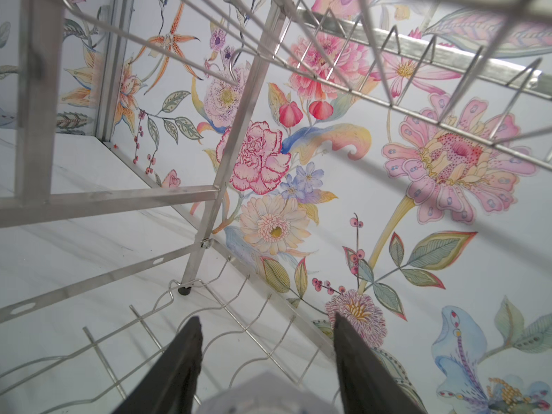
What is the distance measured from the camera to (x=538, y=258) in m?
0.284

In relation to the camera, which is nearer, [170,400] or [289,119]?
[170,400]

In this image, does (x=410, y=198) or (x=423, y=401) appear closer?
(x=410, y=198)

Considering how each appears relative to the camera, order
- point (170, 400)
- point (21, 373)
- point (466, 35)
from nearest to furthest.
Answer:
point (170, 400) → point (21, 373) → point (466, 35)

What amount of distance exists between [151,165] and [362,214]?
0.494 metres

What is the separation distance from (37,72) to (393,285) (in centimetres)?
41.8

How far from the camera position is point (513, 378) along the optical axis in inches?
12.25

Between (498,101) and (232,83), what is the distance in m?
0.389

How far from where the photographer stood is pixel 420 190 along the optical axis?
326 millimetres

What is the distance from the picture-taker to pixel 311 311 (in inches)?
16.19

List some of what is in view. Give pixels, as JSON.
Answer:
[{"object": "tumbler", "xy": [266, 395]}]

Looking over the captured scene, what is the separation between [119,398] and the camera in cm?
20.0

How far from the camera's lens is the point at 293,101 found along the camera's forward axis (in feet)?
1.266

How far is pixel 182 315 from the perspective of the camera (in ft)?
0.946

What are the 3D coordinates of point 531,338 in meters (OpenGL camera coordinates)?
(0.300, -0.144, -0.298)

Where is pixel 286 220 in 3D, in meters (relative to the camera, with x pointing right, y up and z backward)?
(0.017, -0.022, -0.419)

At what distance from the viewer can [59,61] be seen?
0.367 ft

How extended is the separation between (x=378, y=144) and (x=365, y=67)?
0.104m
